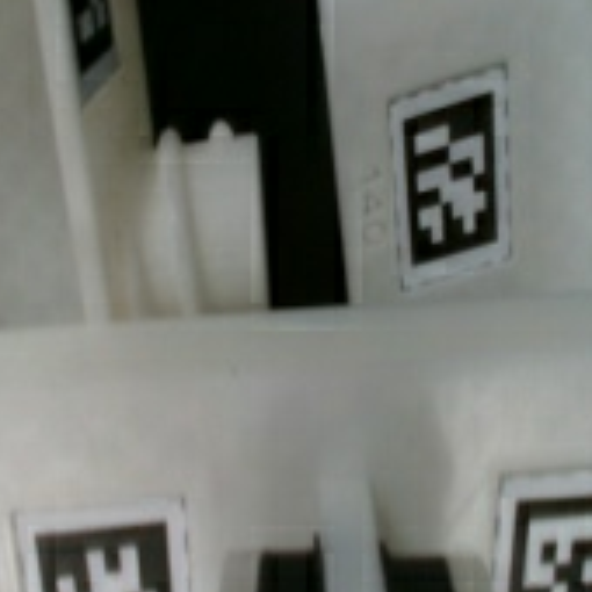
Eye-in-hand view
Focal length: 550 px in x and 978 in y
**Question:** Tell me if point x=81, y=134 is nearer to the camera than 5.1 cm.
**Answer:** No.

**Question:** I'd like to know which is nearer the camera: point x=318, y=468 or point x=551, y=242.
**Answer:** Comparing point x=318, y=468 and point x=551, y=242, the smaller distance from the camera belongs to point x=318, y=468.

**Question:** Tell which is farther away: point x=1, y=276 or point x=203, y=294.
**Answer:** Of point x=1, y=276 and point x=203, y=294, the one with the larger depth is point x=1, y=276.

**Question:** Checking: how far is point x=318, y=468 from point x=175, y=33?
**Answer:** In the real scene, point x=318, y=468 and point x=175, y=33 are separated by 7.5 cm, point to point.

**Question:** Which is the closer of the two, point x=248, y=485 or point x=175, y=33?
**Answer:** In the depth comparison of point x=248, y=485 and point x=175, y=33, the closer one is point x=248, y=485.

**Question:** From point x=551, y=242, how far is point x=248, y=485?
**Answer:** From point x=551, y=242 to point x=248, y=485 it is 8.7 cm.

